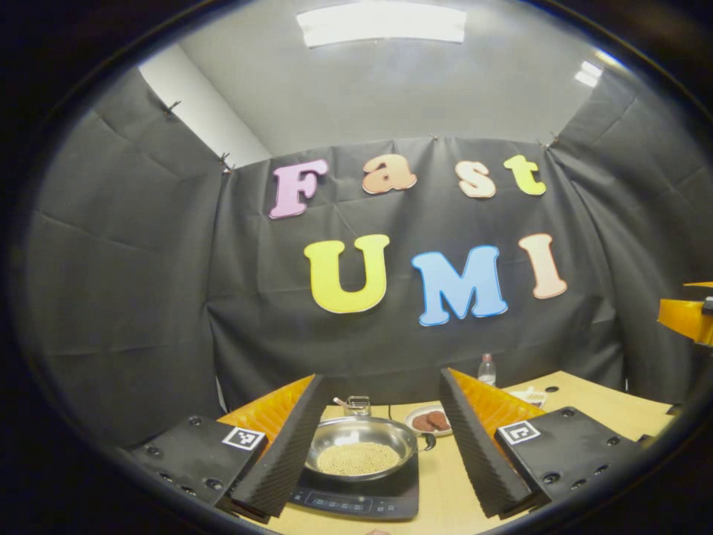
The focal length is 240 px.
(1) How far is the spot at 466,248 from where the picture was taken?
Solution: 0.911 m
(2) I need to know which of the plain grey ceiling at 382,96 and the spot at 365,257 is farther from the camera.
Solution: the plain grey ceiling at 382,96
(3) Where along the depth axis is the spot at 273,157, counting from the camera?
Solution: 1.244 m
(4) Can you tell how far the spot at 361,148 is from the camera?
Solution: 1.165 m
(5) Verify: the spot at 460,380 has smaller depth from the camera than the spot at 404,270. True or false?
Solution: true
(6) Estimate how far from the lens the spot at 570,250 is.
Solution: 0.812 m
